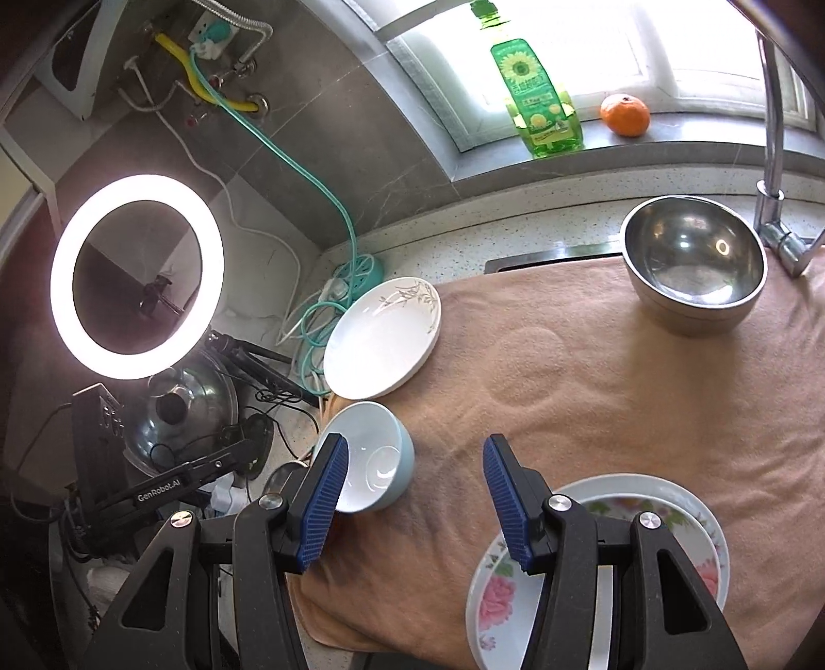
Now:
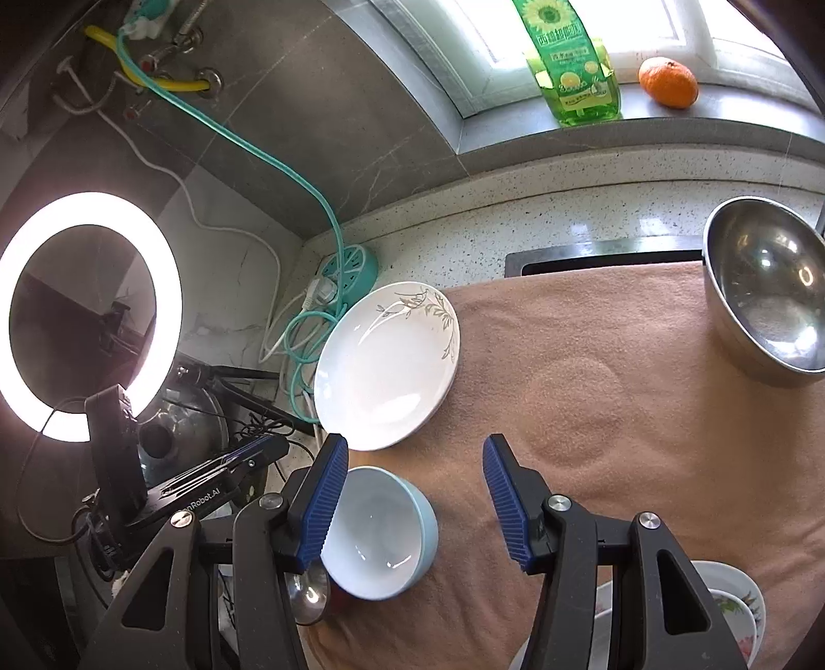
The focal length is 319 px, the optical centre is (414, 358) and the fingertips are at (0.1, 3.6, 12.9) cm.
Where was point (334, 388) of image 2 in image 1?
[341, 357]
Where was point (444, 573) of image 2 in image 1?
[418, 503]
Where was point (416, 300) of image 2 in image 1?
[411, 291]
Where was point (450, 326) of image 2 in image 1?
[435, 308]
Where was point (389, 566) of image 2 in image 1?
[370, 489]
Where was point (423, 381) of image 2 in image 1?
[411, 350]
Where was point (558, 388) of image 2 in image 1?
[514, 348]
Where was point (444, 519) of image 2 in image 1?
[421, 455]
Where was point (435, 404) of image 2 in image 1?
[419, 365]
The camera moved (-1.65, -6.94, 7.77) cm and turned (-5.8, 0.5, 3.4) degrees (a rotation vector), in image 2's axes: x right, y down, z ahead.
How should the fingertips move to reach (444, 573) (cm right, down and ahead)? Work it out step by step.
Match in image 1: (418, 503)
Lens distortion: too large to triangulate
Estimated depth ≈ 22.0 cm
Right of the camera ≈ 2.5 cm
Down from the camera ≈ 17.8 cm
From the fingertips = (right, down, depth) - fingertips = (2.5, 17.8, 22.0) - (0.1, 3.6, 12.9) = (2.4, 14.2, 9.1) cm
Would closing now pinch that exact spot? no
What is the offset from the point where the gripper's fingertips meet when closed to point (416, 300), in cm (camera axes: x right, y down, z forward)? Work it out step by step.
Match in image 1: (411, 291)
Lens distortion: small
With the camera's turn undone = (411, 291) rotated by (5.8, -0.5, -3.4) degrees = (403, 257)
Disparity in y = 257 - 300 = -43 px
Pixels from centre = 257 - 358 = -101 px
Depth = (focal length × move down - pixels from centre × move ahead) / disparity = (319 × (-6.94) - (-101) × 7.77) / (-43) = (-2213.86 - (-784.77)) / (-43) = -1429.09 / (-43) = 33.2 cm
Right of the camera = (x - centre x) × depth / focal length = (416 - 414) × 33.2 / 319 = 0.2 cm
Down from the camera = (y - centre y) × depth / focal length = (300 - 358) × 33.2 / 319 = -6.0 cm
From the fingertips = (right, down, depth) - fingertips = (0.2, -6.0, 33.2) - (0.1, 3.6, 12.9) = (0.1, -9.6, 20.3) cm
Would closing now pinch that exact spot? no
